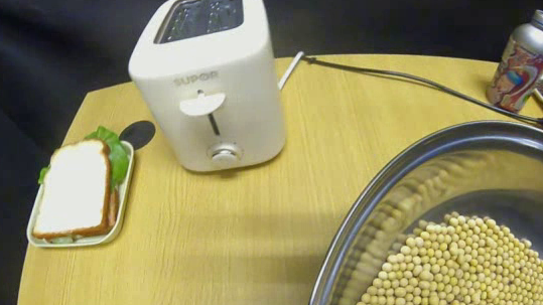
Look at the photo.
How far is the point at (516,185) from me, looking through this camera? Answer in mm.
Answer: 188
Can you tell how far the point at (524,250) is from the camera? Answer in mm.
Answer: 184
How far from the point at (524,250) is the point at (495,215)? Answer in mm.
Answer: 42
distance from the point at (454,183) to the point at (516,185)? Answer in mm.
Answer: 57
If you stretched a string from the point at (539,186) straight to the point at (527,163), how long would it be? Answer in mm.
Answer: 28
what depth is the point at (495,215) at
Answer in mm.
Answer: 201
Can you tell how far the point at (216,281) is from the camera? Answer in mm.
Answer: 223
